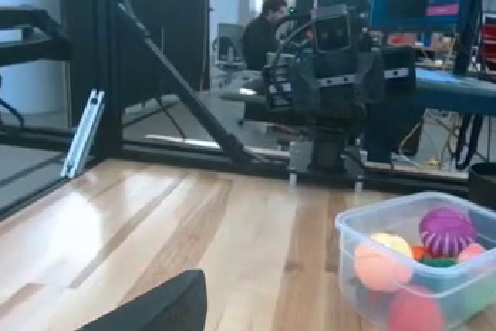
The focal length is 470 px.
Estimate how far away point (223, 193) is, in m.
0.664
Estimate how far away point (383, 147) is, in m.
1.140
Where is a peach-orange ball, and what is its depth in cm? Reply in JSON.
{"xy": [384, 267], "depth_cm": 36.8}
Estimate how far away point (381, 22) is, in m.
1.254
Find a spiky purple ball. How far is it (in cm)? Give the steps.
Location: (448, 225)
Edge pixels: (418, 232), (475, 232)
Size in pixels = 475 - 418 = 57 px
Actual size ≈ 5.5 cm
Distance from the camera = focal length * actual size / size in pixels = 470 * 5.5 / 57 = 45.4 cm
